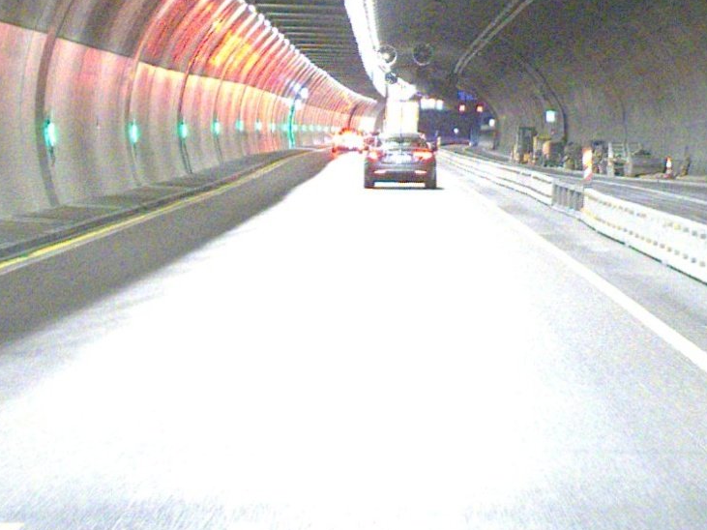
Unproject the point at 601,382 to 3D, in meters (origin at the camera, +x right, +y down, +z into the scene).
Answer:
(1.46, 0.69, 19.54)

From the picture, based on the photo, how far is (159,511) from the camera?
1308 centimetres

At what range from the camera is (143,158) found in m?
72.6

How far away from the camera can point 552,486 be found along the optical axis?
14022 mm

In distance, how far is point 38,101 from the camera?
175 feet

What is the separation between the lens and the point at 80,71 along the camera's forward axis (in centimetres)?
5952

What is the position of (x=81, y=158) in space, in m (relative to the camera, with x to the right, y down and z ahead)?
(-4.88, -1.90, 59.54)

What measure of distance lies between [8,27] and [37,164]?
14.4 ft

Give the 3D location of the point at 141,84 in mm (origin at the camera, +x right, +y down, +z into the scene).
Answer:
(-4644, -3941, 72736)

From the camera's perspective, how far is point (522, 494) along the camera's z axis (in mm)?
13842

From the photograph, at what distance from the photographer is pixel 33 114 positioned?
5280cm

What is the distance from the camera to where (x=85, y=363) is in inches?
823

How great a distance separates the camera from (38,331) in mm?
24146
